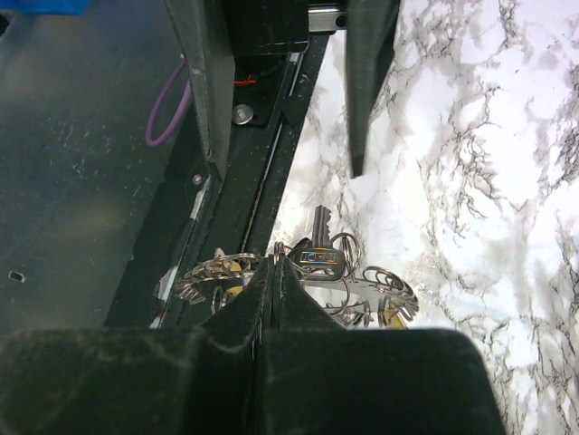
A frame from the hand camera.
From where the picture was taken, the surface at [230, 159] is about 44.0 cm away.
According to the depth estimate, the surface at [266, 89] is 46.3 cm from the camera.
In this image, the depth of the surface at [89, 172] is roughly 46.1 cm.
